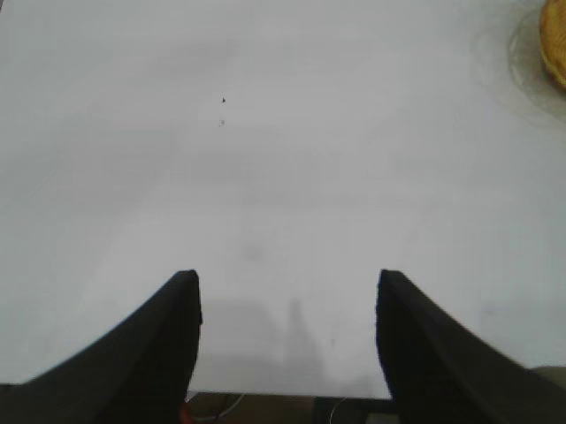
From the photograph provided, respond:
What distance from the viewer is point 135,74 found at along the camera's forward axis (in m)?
0.352

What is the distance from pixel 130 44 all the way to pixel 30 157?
4.48 inches

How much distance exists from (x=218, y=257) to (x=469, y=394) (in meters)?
0.254

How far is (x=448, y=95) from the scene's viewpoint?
341 millimetres

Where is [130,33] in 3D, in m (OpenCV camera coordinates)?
(-0.125, -0.132, 0.363)

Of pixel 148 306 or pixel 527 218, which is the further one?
pixel 527 218

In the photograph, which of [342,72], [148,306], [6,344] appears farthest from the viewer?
[342,72]

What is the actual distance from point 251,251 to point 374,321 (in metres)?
0.093

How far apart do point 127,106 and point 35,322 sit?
0.163 m

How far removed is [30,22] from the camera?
369 millimetres

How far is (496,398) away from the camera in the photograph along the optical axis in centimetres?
6.7

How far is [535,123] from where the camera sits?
33.4 cm

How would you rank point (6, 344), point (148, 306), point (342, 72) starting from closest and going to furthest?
point (148, 306) < point (6, 344) < point (342, 72)

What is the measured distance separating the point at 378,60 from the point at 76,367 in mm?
323

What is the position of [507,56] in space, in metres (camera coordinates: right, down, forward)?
(0.166, -0.110, 0.349)

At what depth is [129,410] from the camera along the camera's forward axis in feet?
0.238

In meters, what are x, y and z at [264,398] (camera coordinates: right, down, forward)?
(-0.015, 0.126, 0.291)

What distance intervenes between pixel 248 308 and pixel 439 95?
20.7cm

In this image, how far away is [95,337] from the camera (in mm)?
298

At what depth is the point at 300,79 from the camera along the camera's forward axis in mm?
347

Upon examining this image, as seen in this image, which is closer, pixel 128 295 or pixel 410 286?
pixel 410 286

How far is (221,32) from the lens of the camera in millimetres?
361
